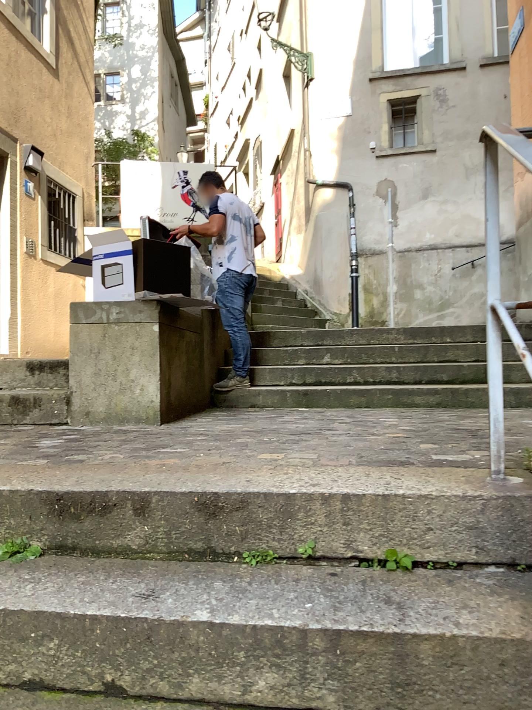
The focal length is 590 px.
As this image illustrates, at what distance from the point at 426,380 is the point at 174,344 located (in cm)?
192

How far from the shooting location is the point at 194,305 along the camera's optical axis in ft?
10.7

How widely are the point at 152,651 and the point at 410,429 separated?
63.7 inches

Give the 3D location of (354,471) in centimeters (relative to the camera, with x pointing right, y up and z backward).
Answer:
(24, -32, -160)

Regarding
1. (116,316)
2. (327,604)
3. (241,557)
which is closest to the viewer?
(327,604)

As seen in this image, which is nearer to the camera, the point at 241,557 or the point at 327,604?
the point at 327,604

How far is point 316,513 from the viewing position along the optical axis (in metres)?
1.44

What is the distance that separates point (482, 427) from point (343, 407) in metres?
1.39

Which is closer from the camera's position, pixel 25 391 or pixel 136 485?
pixel 136 485

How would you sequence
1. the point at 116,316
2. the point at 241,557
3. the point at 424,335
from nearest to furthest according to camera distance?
the point at 241,557, the point at 116,316, the point at 424,335

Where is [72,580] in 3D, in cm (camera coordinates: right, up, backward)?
(-45, -52, -136)

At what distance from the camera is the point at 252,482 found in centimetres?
151

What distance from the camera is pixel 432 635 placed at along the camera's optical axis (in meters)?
1.08

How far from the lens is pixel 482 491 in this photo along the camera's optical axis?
138 centimetres

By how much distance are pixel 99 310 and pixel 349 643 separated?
241 cm

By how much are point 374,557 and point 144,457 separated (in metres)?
0.86

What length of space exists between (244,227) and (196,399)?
55.7 inches

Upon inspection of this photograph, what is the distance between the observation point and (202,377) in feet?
13.3

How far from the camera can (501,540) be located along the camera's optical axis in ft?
4.49

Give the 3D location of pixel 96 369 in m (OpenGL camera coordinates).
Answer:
(-0.91, -0.08, -3.14)

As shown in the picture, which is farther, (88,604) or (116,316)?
(116,316)

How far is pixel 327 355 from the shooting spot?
478 centimetres

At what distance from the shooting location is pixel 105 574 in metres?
1.39
